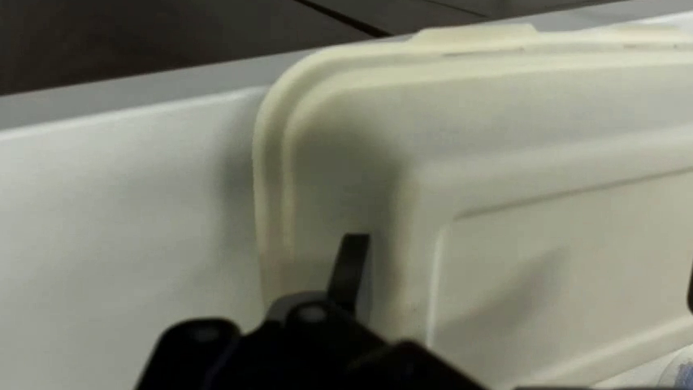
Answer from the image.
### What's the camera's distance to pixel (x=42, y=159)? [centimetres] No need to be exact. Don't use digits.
nineteen centimetres

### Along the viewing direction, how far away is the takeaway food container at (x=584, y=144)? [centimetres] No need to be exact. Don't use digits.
eighteen centimetres

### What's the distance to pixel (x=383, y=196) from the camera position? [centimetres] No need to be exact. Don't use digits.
sixteen centimetres

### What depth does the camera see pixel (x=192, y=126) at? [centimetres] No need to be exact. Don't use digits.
twenty centimetres

